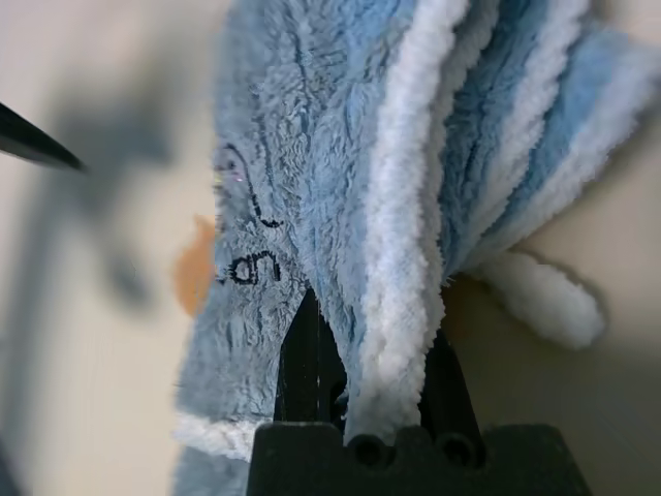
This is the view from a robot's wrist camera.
The point at (20,131) lies at roughly eighteen centimetres from the camera.
Measured from the camera, the closer of the point at (164,469) and the point at (539,79) is the point at (539,79).
Looking through the camera, the point at (208,211) is about eighteen centimetres away.
From the camera's viewpoint, the farther of the point at (73,144) and the point at (421,83) is the point at (73,144).
